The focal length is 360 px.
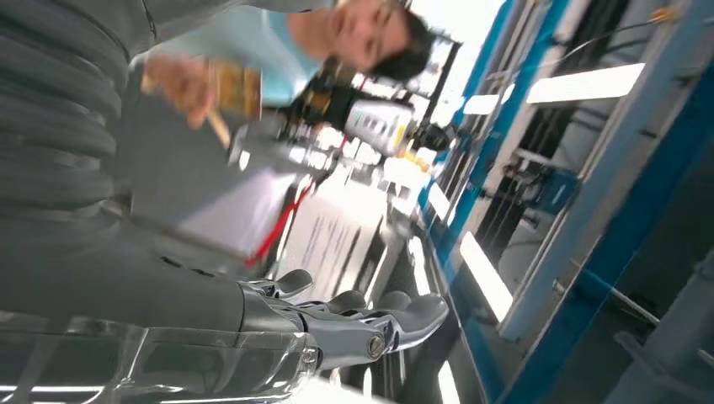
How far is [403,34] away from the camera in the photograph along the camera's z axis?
712 millimetres
